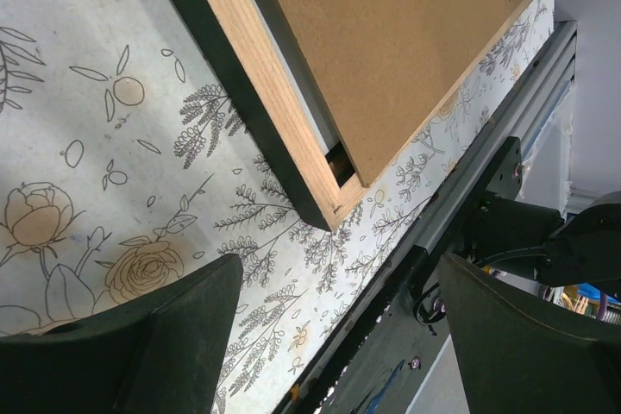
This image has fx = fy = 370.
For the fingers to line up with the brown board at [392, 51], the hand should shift 0.024 m right.
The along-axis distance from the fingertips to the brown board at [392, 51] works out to 0.090 m.
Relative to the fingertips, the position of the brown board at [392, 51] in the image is higher.
